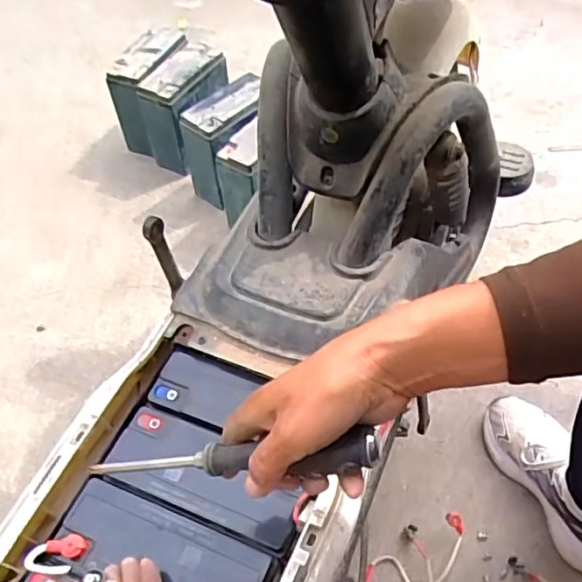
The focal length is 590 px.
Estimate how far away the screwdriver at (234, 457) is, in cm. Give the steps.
Edge pixels: (90, 473), (377, 441)
Actual span parallel to the image plane ≈ 18.6 cm
Span in the image = √((377 − 90)² + (473 − 441)²) = 289 px
Depth = focal length × actual span ÷ span in the image = 590 × 18.6 ÷ 289 = 38.0 cm
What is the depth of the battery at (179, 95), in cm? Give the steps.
Edge pixels: (209, 46), (155, 161)
Actual span parallel to the image plane ≈ 24.0 cm
Span in the image = √((209 − 155)² + (161 − 46)²) = 127 px
Depth = focal length × actual span ÷ span in the image = 590 × 24.0 ÷ 127 = 111.5 cm
